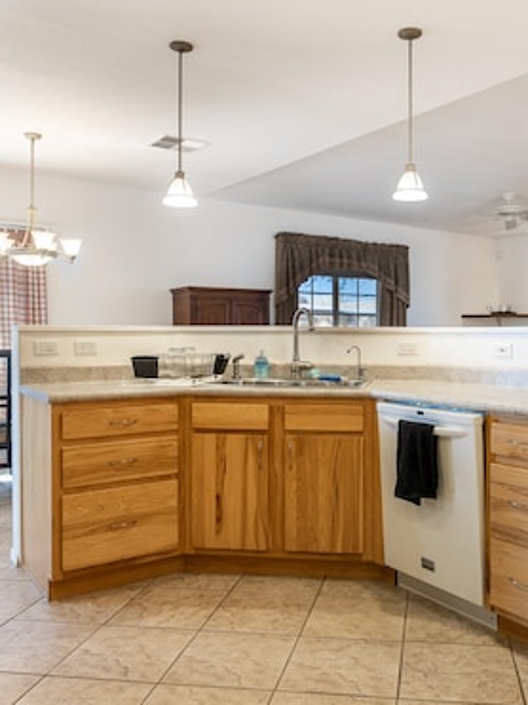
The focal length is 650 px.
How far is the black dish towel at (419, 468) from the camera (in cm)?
256.5
